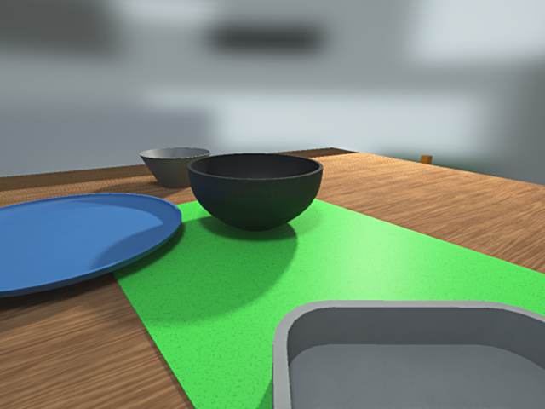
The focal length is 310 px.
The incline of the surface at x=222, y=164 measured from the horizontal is 85 deg.
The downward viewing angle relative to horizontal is 19 deg.
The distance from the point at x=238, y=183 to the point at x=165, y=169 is 25.9cm.
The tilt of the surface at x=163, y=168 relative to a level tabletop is 63 deg.
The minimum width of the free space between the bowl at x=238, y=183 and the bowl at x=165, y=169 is 10.1cm.
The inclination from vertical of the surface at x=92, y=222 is 90 deg.
